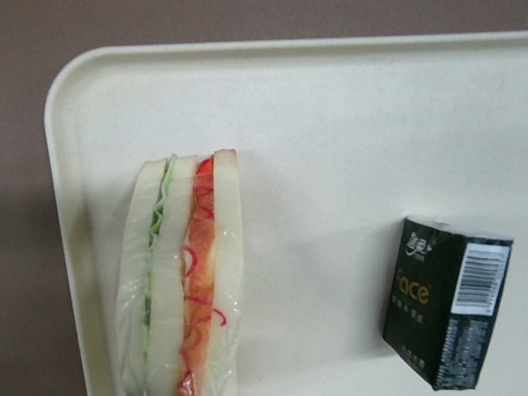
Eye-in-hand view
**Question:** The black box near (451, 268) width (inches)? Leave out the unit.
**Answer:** 2

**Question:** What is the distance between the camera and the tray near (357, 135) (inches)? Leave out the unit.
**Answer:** 8

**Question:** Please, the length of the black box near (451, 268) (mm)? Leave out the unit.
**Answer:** 74

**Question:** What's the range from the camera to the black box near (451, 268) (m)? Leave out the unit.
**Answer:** 0.18

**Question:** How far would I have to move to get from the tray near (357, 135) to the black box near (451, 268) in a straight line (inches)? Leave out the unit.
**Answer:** 3

